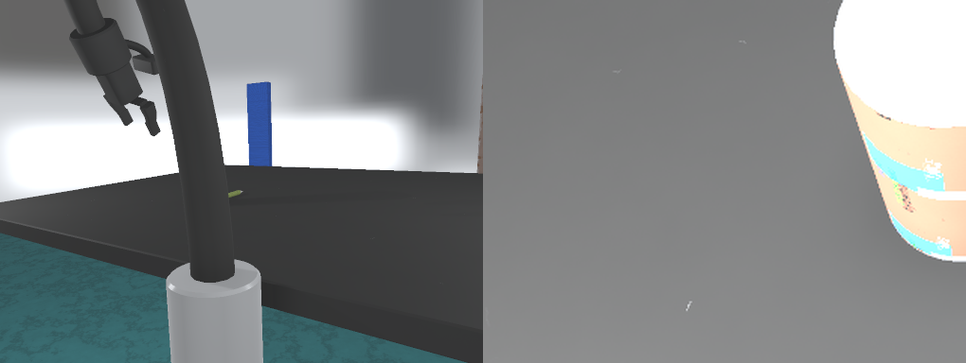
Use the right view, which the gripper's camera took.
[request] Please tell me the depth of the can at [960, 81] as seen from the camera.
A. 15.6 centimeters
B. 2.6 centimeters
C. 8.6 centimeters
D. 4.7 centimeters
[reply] A
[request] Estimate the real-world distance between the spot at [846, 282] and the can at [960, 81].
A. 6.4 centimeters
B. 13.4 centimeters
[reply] B
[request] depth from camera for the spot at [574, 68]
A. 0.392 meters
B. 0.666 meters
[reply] A
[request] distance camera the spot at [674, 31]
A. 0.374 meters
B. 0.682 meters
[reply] A
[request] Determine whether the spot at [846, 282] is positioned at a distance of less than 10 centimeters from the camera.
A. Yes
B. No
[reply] B
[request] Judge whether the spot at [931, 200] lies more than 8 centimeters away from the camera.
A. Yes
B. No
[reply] A
